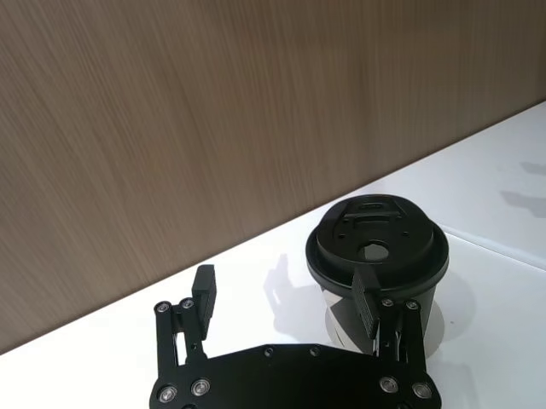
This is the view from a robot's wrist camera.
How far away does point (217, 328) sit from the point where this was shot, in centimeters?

31.8 centimeters.

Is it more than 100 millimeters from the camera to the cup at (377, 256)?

Yes.

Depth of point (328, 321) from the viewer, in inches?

11.8 inches.

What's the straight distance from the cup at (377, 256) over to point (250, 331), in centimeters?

16.3 centimeters.

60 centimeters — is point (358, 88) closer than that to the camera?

Yes.

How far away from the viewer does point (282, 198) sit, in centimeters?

40.5 centimeters.

